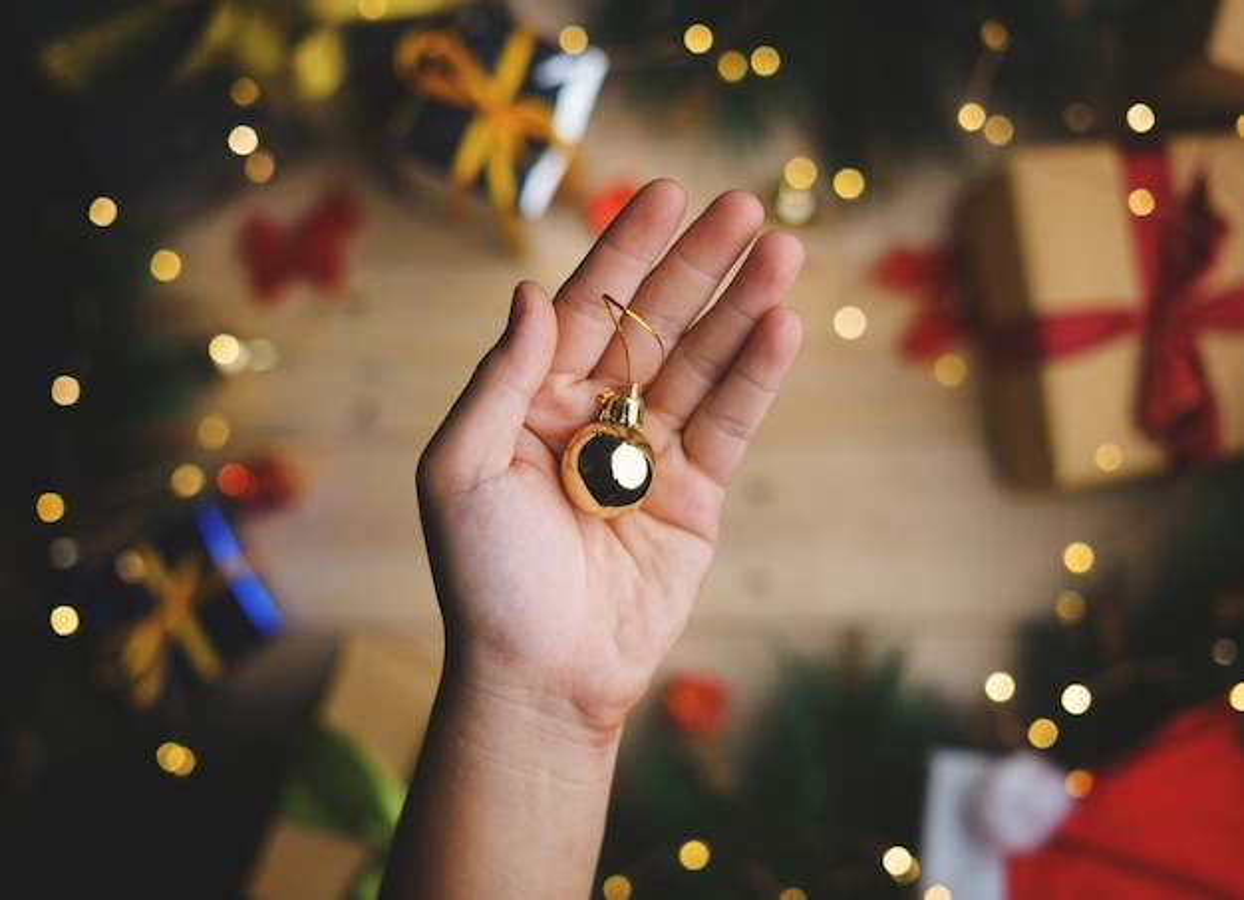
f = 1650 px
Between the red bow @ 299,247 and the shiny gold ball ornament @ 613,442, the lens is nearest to the shiny gold ball ornament.
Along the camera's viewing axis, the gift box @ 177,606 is 69 centimetres out.
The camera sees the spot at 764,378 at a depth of 54 centimetres.
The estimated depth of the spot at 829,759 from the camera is 66 centimetres.
